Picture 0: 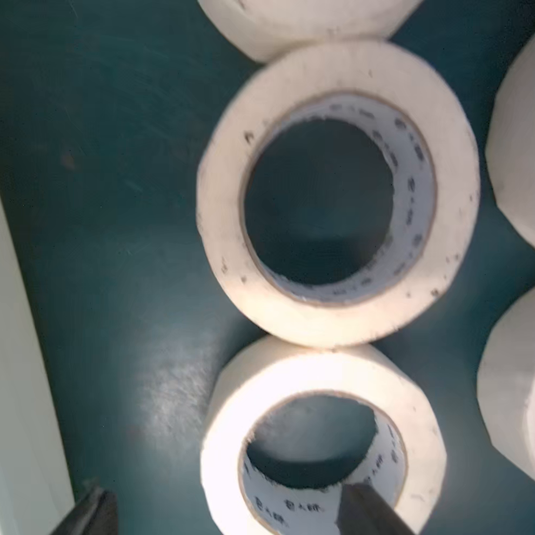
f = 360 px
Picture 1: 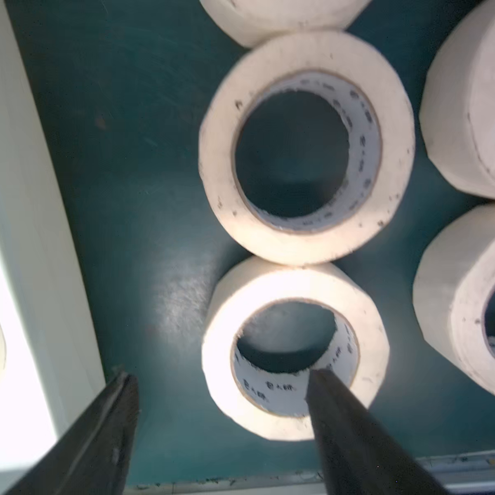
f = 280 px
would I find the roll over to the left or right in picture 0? Right
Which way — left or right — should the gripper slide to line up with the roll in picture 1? Right
